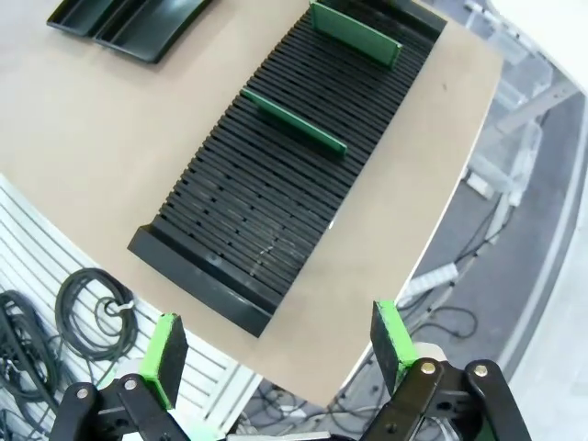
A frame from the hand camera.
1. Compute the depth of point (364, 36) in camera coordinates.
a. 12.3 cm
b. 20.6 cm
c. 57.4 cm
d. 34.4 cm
d
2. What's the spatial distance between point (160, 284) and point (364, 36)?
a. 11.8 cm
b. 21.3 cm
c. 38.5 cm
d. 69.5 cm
c
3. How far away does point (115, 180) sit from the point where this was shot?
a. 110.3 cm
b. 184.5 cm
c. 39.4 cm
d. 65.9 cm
c
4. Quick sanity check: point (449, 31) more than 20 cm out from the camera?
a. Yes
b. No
a
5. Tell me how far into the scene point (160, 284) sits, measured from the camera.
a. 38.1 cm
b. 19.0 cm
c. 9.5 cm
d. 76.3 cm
a
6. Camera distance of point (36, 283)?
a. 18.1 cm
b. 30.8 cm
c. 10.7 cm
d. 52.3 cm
d
